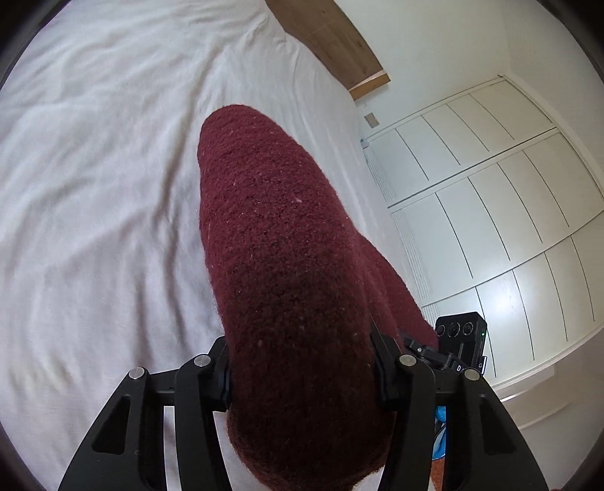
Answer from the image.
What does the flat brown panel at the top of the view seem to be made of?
Wood
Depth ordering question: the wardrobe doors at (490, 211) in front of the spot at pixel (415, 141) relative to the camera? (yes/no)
yes
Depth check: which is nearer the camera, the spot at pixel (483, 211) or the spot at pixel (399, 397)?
the spot at pixel (399, 397)
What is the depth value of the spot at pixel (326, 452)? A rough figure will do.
approx. 64 millimetres
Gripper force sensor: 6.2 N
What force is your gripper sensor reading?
6.2 N
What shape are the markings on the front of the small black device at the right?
Round
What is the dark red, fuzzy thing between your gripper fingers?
It is a piece of soft, fuzzy cloth, possibly a garment.
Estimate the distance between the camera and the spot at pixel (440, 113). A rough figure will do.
approx. 1576 millimetres
